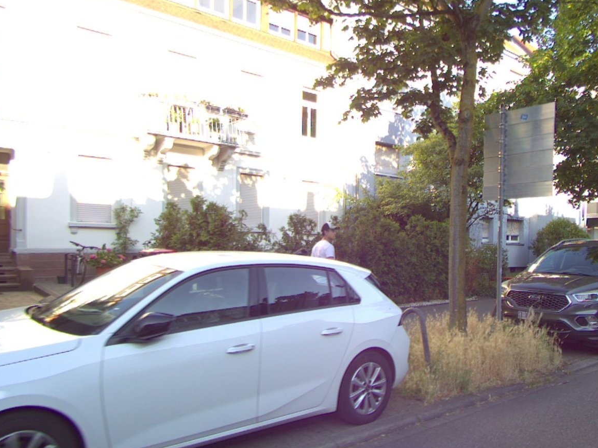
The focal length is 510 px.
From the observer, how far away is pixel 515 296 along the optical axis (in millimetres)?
6999

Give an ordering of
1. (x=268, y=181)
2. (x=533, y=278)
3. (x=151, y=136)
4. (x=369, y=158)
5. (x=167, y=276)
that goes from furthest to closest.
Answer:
(x=369, y=158)
(x=268, y=181)
(x=151, y=136)
(x=533, y=278)
(x=167, y=276)

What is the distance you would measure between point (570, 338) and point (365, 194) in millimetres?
12786

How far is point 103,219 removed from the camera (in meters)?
15.3

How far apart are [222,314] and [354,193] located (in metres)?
17.2

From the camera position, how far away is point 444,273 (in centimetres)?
1326

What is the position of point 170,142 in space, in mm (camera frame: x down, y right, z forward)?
(-2344, -3841, 15678)

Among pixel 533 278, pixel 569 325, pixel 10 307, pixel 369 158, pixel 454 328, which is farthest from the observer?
pixel 369 158

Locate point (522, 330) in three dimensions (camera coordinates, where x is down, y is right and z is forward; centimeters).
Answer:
(124, 269, 600)

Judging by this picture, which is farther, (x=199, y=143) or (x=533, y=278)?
(x=199, y=143)

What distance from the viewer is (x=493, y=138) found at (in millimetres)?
7281

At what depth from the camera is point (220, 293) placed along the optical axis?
4505 mm

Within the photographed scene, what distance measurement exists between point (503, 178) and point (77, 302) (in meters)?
5.74

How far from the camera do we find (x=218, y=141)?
54.0ft

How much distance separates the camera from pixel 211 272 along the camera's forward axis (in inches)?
144

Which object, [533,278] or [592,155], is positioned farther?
[592,155]

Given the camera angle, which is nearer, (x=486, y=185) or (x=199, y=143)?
(x=486, y=185)

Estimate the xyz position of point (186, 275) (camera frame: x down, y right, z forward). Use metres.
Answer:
(0.35, -0.79, 3.62)

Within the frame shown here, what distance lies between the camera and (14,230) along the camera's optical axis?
14063 mm

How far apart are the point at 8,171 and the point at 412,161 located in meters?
13.0

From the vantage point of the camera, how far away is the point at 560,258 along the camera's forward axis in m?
9.36

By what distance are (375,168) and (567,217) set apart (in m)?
12.8

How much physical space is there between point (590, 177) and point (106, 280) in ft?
55.9
